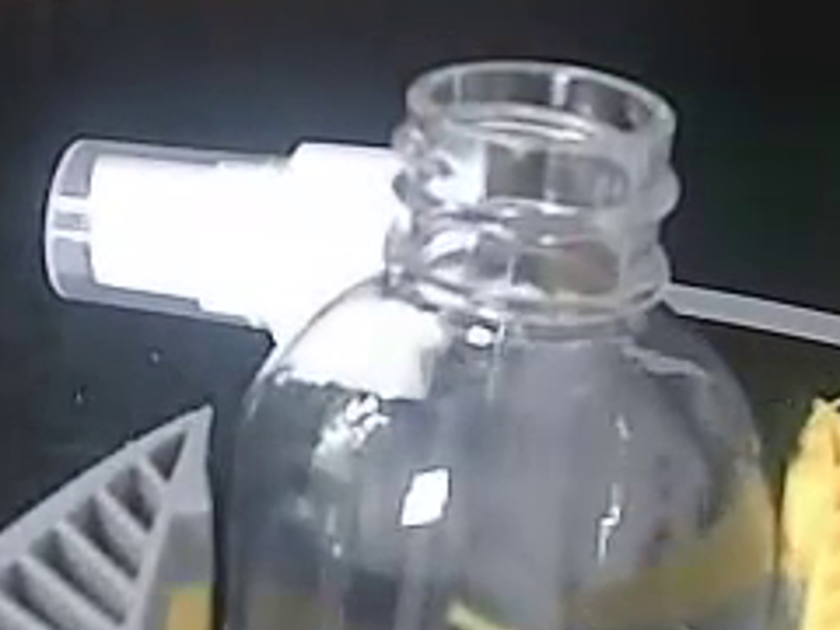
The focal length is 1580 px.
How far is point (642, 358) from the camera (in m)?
0.119
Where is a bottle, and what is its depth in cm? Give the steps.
Pixel: (498, 435)
Opposite edges: (226, 573), (768, 603)
Apparent size = sqrt((768 - 226)^2 + (603 - 573)^2) = 543 px
True size: about 4.2 cm
Depth = focal length * true size / apparent size = 1580 * 4.2 / 543 = 12.2 cm
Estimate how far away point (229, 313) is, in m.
0.171
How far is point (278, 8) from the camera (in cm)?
18.6
